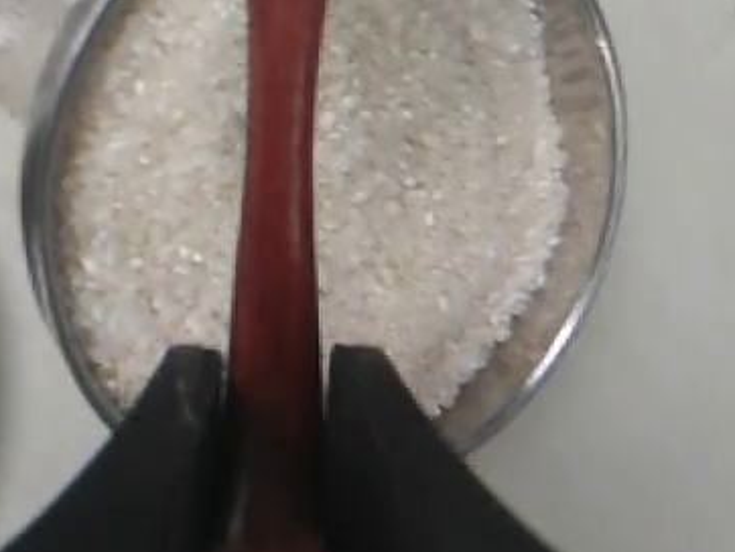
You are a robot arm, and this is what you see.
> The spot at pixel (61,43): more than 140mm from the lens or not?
Yes.
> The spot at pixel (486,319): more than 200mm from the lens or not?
Yes.
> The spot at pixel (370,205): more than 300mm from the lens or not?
No.
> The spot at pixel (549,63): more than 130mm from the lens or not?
Yes.
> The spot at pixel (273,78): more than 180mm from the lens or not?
No.
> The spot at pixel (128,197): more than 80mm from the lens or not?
Yes.
